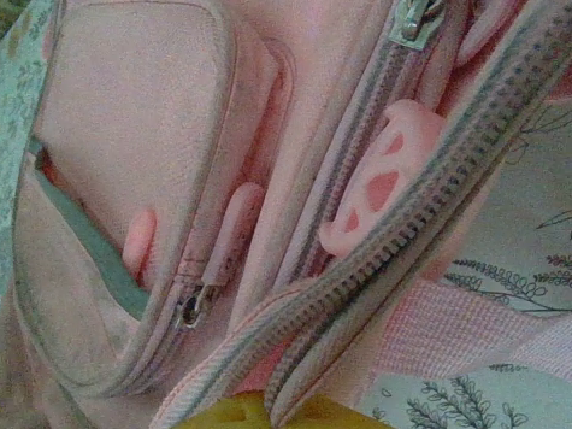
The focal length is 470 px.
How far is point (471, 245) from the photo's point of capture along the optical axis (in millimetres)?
158

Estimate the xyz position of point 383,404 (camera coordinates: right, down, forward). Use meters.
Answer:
(0.036, 0.070, 0.170)

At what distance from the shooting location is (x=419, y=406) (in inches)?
6.35

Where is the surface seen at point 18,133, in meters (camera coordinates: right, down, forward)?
(-0.283, -0.086, 0.487)

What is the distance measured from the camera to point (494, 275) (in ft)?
0.497

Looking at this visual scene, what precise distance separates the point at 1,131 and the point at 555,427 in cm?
58.6

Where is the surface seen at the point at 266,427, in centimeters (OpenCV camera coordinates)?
(-0.3, 3.4, 7.3)

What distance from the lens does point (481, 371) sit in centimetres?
15.0

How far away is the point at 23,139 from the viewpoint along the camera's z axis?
18.59 inches

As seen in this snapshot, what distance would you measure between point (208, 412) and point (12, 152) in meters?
0.509

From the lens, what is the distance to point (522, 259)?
0.147 m

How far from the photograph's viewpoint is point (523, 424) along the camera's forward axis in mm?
140

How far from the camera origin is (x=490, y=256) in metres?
0.153

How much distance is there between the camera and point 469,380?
5.99 inches

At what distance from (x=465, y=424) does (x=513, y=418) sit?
0.015 meters
